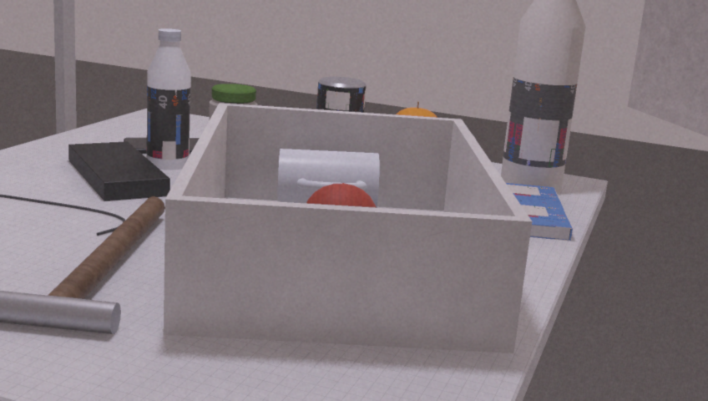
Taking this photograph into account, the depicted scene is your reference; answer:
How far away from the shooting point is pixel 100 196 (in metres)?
1.11

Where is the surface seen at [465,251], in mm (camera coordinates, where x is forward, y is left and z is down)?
(755, -93, 43)

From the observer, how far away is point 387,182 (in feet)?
3.74

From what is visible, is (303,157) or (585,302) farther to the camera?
(585,302)

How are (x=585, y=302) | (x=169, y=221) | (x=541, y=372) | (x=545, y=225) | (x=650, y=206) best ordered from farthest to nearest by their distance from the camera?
(x=650, y=206)
(x=585, y=302)
(x=541, y=372)
(x=545, y=225)
(x=169, y=221)

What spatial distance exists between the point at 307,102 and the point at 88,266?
195.33 inches

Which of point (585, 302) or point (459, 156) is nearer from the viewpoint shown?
point (459, 156)

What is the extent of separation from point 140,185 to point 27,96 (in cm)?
452.3

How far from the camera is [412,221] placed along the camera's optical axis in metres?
0.75

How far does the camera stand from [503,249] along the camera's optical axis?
0.76 meters

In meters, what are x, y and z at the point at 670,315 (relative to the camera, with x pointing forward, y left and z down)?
(2.876, -1.000, 0.363)

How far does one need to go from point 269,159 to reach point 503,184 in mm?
368

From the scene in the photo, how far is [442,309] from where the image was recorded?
2.526 feet

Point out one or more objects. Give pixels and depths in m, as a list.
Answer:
- box [118,171]: 1.137 m
- hammer [82,282]: 0.806 m

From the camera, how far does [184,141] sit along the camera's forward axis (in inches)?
49.24

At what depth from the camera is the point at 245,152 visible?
1.12 metres

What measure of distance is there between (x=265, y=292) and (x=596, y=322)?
7.222ft

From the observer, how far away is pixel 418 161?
1.13 m
